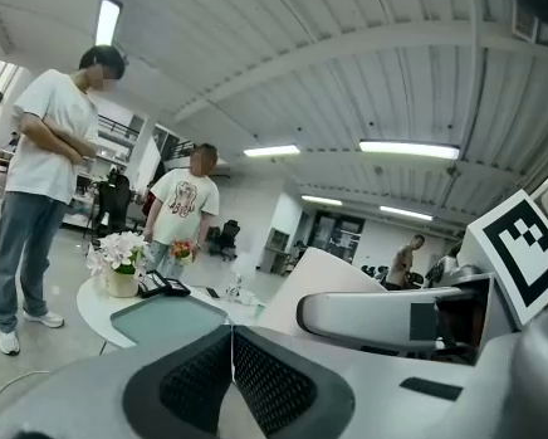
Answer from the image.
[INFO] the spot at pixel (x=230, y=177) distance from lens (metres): 6.0
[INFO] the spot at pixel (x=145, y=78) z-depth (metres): 2.4
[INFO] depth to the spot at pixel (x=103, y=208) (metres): 1.8
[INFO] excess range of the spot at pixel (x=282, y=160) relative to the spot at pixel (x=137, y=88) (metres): 2.0
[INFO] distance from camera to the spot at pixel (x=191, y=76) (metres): 2.3
